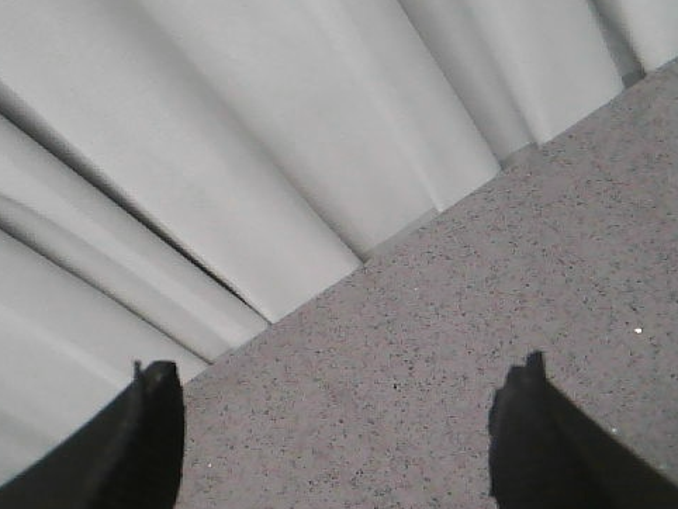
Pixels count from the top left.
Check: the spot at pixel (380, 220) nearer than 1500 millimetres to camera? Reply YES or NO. YES
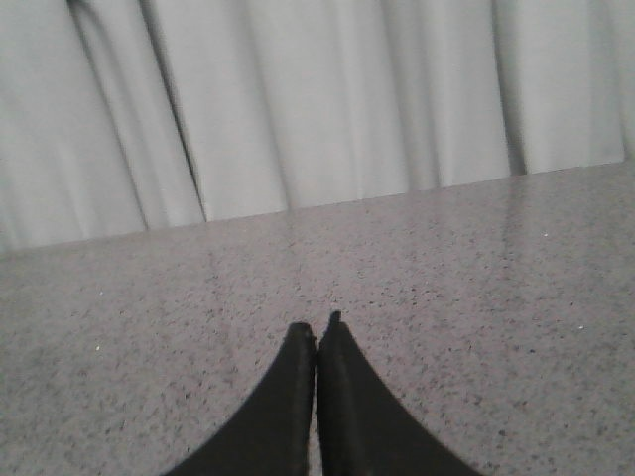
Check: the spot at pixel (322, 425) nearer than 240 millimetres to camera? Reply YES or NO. YES
